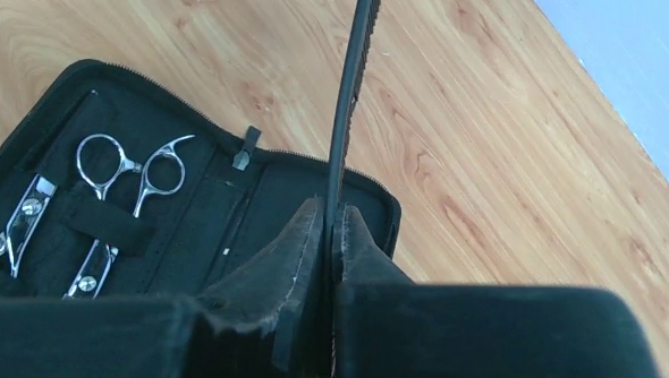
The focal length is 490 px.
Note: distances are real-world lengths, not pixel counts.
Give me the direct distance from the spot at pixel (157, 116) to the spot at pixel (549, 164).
That's roughly 37.0 cm.
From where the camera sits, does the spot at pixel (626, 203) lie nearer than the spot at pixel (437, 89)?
no
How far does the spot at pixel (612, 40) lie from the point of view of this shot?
About 55.1 cm.
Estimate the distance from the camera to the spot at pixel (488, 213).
40.5 cm, roughly.
